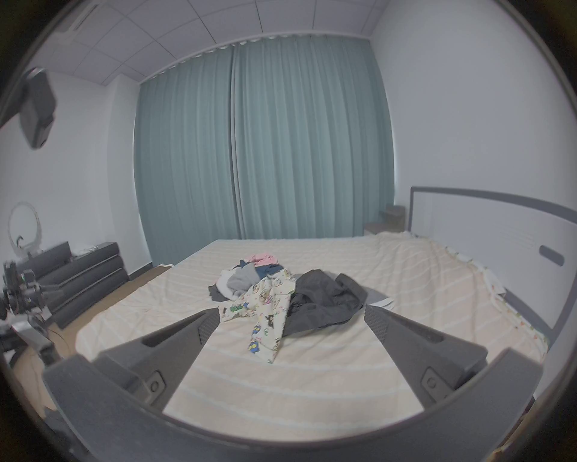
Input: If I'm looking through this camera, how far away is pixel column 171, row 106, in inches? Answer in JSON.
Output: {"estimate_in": 52.8}
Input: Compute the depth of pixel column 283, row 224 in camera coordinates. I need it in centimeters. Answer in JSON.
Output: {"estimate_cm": 166.6}
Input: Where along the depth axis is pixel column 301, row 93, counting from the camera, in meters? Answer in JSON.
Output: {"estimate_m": 1.294}
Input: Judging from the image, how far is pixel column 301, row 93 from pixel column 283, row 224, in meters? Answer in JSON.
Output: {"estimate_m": 1.422}
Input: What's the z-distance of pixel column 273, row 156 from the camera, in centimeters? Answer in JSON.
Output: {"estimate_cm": 148.9}
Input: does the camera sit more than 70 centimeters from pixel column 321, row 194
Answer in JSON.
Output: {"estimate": true}
